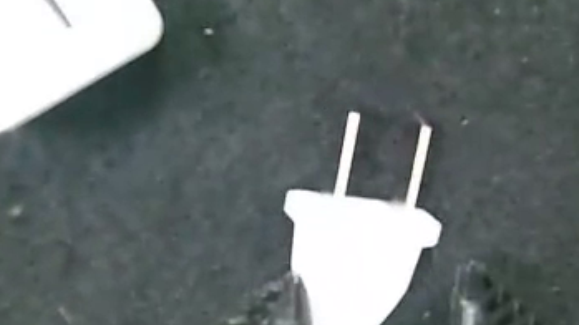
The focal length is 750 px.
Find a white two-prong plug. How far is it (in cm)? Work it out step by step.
Location: (360, 254)
Endpoints: (290, 270), (416, 265)
Apparent span = √((416 − 290)² + (270 − 265)²) = 126 px
Physical span ≈ 2.0 cm
Depth = focal length × physical span / apparent span = 750 × 2.0 / 126 = 11.9 cm
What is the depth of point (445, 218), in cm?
12.8
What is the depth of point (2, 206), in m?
0.115
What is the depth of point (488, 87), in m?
0.124
